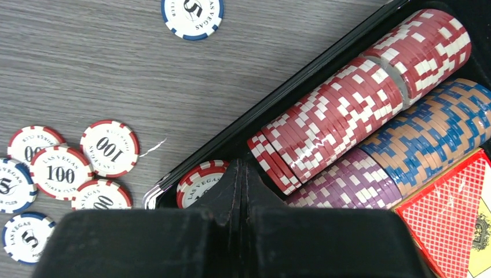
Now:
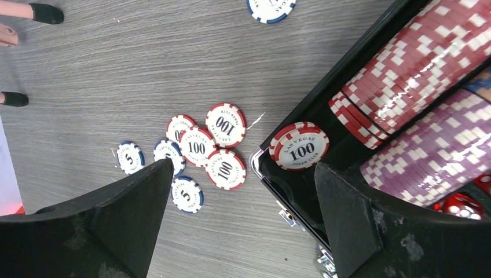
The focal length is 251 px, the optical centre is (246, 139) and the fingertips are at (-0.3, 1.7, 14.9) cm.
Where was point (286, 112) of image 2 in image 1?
[191, 143]
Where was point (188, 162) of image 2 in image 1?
[42, 193]
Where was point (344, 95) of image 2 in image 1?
[267, 140]
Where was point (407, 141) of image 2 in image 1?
[316, 192]
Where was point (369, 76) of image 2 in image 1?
[292, 124]
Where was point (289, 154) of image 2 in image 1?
[195, 196]
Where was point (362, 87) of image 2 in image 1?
[285, 134]
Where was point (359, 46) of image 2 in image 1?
[285, 91]
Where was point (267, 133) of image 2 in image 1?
[166, 164]
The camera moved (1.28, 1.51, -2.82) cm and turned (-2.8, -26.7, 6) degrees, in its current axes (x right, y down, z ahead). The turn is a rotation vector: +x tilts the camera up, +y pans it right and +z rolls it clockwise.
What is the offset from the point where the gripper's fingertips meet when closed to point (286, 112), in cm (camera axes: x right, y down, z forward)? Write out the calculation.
In image 1: (191, 143)
Lens distortion: small
Without the rotation = (191, 143) rotated by (2.8, 26.7, -6) degrees = (310, 130)
Disparity in x = 310 - 286 = 24 px
Pixels from centre = 310 - 246 = 64 px
Depth = (focal length × move right - pixels from centre × move ahead) / disparity = (251 × 1.28 - 64 × (-2.82)) / 24 = (321.28 - (-180.48)) / 24 = 501.76 / 24 = 20.9 cm
Right of the camera = (x - centre x) × depth / focal length = (286 - 246) × 20.9 / 251 = 3.3 cm
Down from the camera = (y - centre y) × depth / focal length = (112 - 139) × 20.9 / 251 = -2.2 cm
Offset = (right, down, depth) - fingertips = (3.3, -2.2, 20.9) - (-0.3, 1.7, 14.9) = (3.6, -3.9, 6.0) cm
Would closing now pinch that exact spot? no
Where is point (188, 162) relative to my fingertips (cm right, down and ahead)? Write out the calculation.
In image 1: (42, 193)
Lens distortion: small
Without the rotation = (42, 193) rotated by (2.8, 26.7, -6) degrees = (196, 182)
Disparity in y = 182 - 162 = 20 px
Pixels from centre = 182 - 139 = 43 px
Depth = (focal length × move down - pixels from centre × move ahead) / disparity = (251 × 1.51 - 43 × (-2.82)) / 20 = (379.01 - (-121.26)) / 20 = 500.27 / 20 = 25.0 cm
Right of the camera = (x - centre x) × depth / focal length = (188 - 246) × 25.0 / 251 = -5.8 cm
Down from the camera = (y - centre y) × depth / focal length = (162 - 139) × 25.0 / 251 = 2.3 cm
Offset = (right, down, depth) - fingertips = (-5.8, 2.3, 25.0) - (-0.3, 1.7, 14.9) = (-5.5, 0.6, 10.1) cm
Would closing now pinch that exact spot? no
